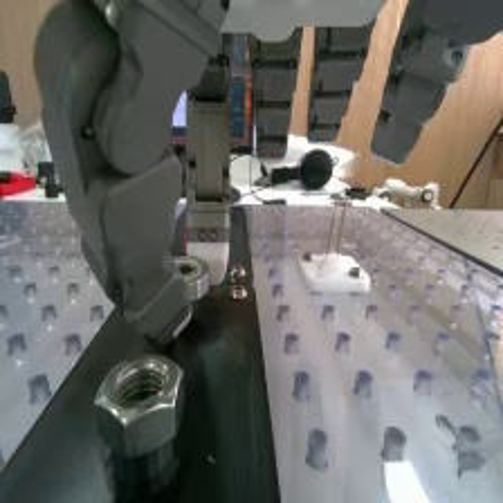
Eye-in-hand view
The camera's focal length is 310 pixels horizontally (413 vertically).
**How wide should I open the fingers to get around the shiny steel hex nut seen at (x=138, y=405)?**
Just about 1.9 centimeters.

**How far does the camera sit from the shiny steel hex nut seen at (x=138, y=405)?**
6.7 centimeters or so.

